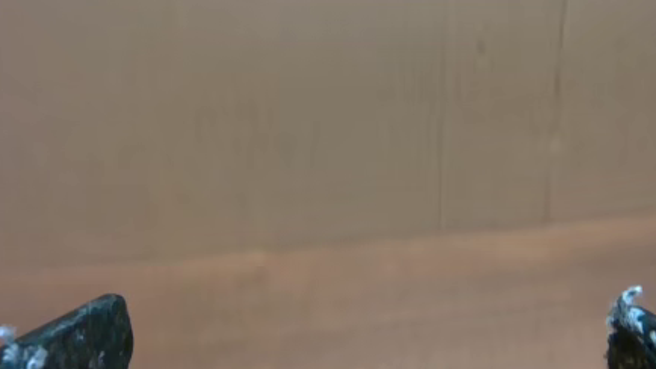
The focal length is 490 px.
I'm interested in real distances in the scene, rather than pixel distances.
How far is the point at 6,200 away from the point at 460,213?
550 mm

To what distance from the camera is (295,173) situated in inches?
24.00

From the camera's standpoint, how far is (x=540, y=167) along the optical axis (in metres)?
0.611

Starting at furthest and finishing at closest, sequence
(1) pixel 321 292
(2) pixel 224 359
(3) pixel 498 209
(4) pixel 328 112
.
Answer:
(3) pixel 498 209 → (4) pixel 328 112 → (1) pixel 321 292 → (2) pixel 224 359

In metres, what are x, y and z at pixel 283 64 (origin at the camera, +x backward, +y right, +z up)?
(-0.559, -0.050, 0.137)

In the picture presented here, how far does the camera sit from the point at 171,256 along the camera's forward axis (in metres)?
0.645

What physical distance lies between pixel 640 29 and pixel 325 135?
1.316 ft

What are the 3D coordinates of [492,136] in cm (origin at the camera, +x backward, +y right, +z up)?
(-59.5, 20.5, 5.9)

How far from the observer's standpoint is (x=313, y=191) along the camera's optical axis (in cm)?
61.9

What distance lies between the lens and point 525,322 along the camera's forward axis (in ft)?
1.516

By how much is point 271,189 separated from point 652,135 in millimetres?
496

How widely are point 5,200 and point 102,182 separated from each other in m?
0.114

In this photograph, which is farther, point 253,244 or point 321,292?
point 253,244

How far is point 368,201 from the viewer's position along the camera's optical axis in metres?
0.625

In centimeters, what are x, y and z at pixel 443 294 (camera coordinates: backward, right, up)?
(-51.5, 12.2, -11.5)

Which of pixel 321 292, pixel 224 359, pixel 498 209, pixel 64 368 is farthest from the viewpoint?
pixel 498 209

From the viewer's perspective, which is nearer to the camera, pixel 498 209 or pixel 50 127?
pixel 50 127

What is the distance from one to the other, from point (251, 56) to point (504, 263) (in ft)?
1.218

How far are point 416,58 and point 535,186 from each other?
235 mm

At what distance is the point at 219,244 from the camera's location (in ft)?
2.111

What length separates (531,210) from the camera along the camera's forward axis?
634 millimetres

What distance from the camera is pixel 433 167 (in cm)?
60.9

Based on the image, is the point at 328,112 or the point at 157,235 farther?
the point at 157,235
